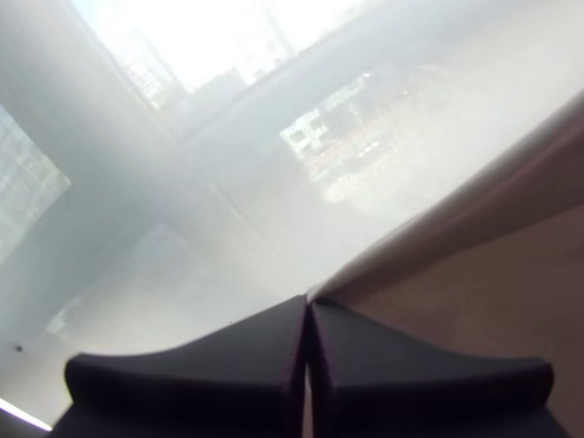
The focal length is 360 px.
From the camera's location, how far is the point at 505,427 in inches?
1.44

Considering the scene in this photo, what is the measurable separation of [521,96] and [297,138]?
39.3 cm

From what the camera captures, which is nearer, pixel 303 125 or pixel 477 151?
pixel 303 125

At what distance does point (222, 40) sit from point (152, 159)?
13.9 cm

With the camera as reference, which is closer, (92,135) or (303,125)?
(92,135)

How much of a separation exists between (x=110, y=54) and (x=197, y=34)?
0.09 m

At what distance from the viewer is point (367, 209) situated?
486 mm

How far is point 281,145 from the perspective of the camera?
0.40 m

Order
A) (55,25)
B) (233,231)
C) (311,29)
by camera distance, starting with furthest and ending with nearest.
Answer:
(233,231)
(311,29)
(55,25)

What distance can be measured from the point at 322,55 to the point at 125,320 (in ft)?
1.35

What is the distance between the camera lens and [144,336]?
45.6 cm

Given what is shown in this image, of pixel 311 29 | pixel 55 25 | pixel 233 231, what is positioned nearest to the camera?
pixel 55 25

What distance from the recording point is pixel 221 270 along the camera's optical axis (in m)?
0.45

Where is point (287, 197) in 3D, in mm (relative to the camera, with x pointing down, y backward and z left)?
(-26, -434, 6)

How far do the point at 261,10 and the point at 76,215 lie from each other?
0.949 feet

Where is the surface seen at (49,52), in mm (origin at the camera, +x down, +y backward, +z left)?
(-155, -254, 232)

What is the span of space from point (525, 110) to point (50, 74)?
0.67 m

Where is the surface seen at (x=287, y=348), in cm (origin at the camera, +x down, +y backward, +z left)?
(2.4, -6.3, 0.1)

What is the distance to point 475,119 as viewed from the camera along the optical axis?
472 millimetres

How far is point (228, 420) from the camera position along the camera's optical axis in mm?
41

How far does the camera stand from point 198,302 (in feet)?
1.51

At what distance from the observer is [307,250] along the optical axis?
0.48 meters

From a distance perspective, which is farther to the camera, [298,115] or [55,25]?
[298,115]
